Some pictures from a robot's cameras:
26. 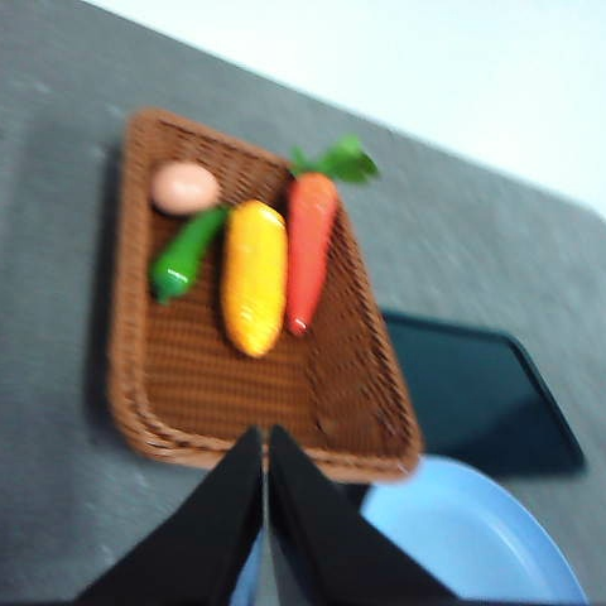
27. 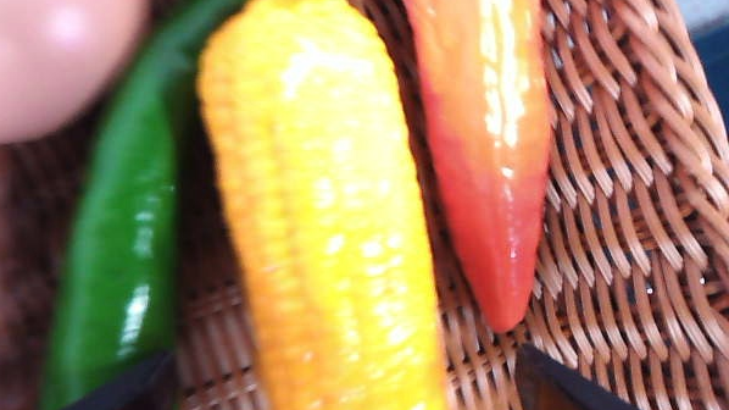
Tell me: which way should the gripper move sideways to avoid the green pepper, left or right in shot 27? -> right
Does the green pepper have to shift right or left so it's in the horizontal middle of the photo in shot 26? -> right
